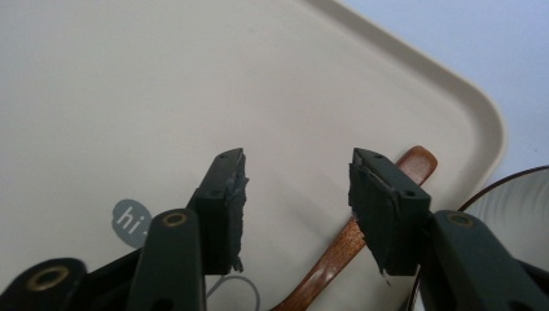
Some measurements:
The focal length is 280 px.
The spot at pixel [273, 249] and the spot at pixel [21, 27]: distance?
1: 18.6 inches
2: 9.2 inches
2
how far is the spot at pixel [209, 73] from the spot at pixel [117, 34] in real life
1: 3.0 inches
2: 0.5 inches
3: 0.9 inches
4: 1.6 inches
1
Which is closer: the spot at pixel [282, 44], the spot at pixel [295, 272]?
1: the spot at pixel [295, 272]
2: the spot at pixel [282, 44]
1
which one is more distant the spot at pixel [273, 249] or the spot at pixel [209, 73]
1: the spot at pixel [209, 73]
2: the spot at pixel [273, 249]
1
